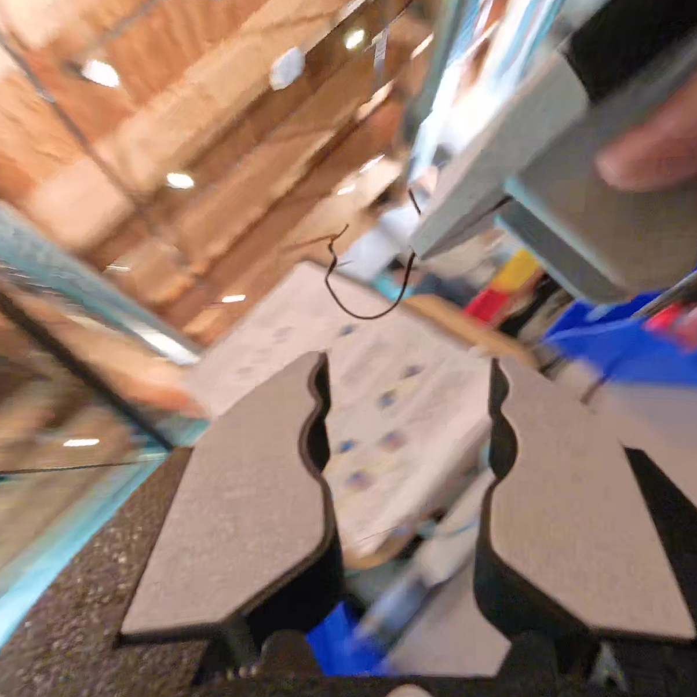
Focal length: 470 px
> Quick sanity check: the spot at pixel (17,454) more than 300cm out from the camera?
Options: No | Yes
Yes
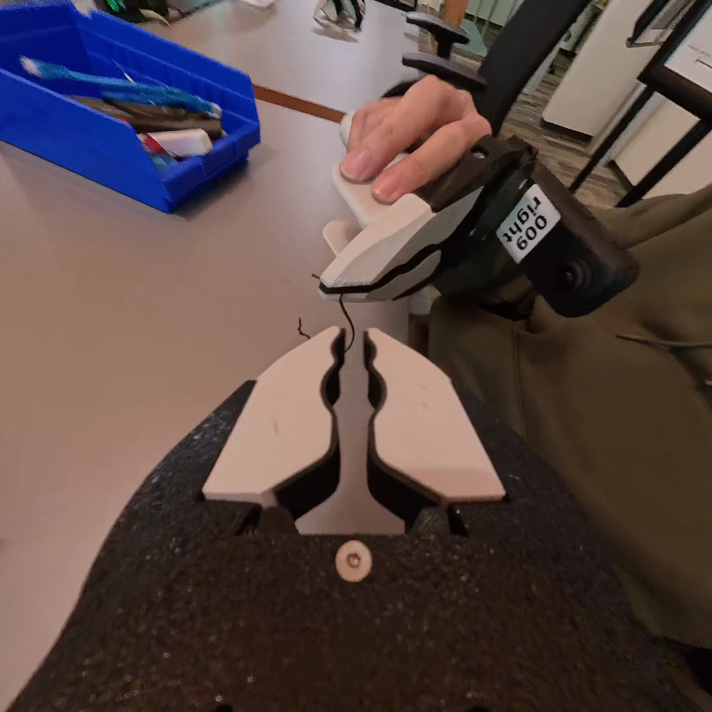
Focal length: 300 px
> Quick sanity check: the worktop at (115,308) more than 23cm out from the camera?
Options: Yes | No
Yes
